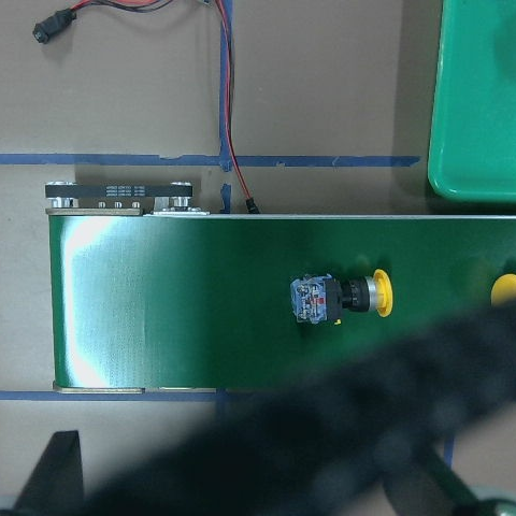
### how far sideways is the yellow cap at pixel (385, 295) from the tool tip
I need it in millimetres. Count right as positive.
146

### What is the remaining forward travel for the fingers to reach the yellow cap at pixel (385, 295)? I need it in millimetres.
250

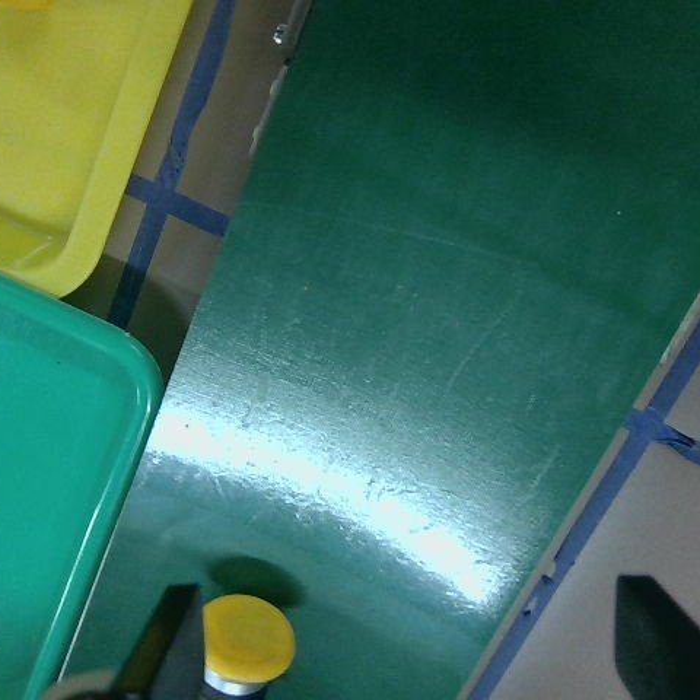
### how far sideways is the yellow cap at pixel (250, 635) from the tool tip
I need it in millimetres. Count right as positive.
-50

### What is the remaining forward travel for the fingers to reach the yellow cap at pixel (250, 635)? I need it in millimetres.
79

